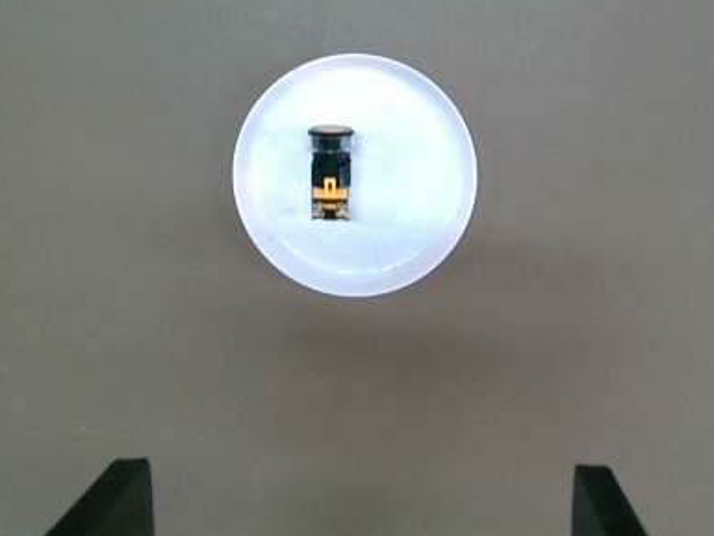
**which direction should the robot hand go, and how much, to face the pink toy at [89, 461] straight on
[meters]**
Not in the image.

